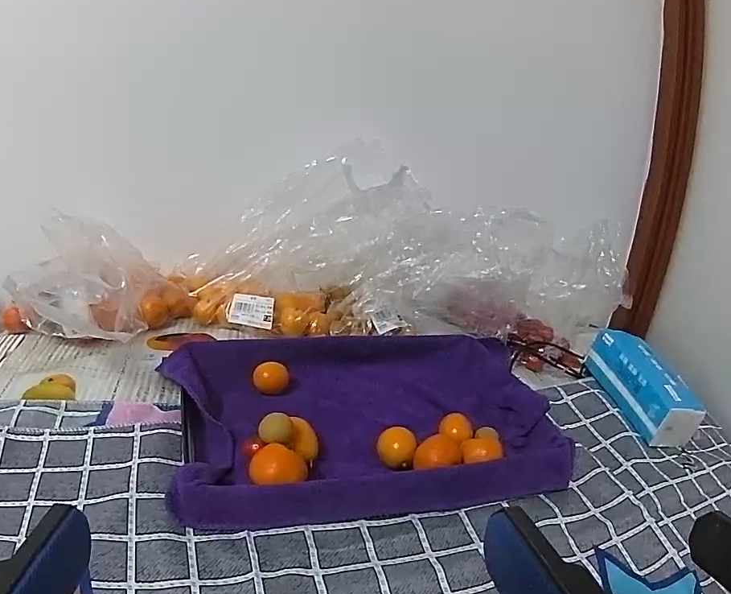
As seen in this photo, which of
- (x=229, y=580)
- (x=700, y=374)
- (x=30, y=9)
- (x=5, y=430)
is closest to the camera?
(x=229, y=580)

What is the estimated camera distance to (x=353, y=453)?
40.4 cm

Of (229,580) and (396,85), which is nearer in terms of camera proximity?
(229,580)

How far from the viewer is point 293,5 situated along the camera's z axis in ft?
1.760

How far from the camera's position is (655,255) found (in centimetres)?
74.7

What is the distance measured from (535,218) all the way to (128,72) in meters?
0.502

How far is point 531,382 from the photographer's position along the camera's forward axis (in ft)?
1.873

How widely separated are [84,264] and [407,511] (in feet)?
1.200

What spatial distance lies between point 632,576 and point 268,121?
2.024 ft

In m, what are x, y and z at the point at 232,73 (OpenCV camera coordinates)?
(-0.152, -0.282, 0.553)

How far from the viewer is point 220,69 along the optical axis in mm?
548

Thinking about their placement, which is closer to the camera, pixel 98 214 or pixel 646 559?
pixel 646 559

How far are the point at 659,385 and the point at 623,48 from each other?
52.4cm

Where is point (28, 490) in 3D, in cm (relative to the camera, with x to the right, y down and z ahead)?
(-25.6, 14.3, 29.3)

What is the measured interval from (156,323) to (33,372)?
163mm

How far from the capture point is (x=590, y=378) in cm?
57.4

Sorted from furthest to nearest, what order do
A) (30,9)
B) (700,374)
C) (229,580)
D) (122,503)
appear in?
1. (700,374)
2. (30,9)
3. (122,503)
4. (229,580)

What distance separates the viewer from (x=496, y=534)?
10.2cm

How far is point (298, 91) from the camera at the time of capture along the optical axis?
1.912 ft

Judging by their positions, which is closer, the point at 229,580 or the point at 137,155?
the point at 229,580

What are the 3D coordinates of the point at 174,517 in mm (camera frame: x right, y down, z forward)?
(-130, 150, 296)

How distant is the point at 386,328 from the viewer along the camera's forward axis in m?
0.581

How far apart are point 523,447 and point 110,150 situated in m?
0.587
